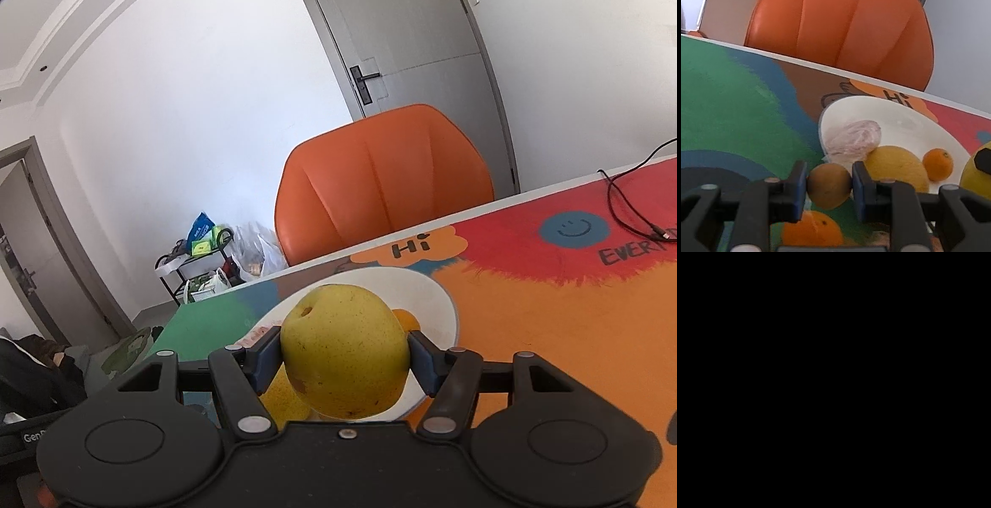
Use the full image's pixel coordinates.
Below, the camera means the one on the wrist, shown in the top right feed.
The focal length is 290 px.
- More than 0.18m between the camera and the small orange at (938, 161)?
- yes
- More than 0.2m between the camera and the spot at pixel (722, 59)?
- yes
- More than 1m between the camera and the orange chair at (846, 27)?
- no
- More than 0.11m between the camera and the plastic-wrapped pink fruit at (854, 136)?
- yes
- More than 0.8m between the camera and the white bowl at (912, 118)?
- no
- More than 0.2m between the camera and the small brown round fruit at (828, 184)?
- no
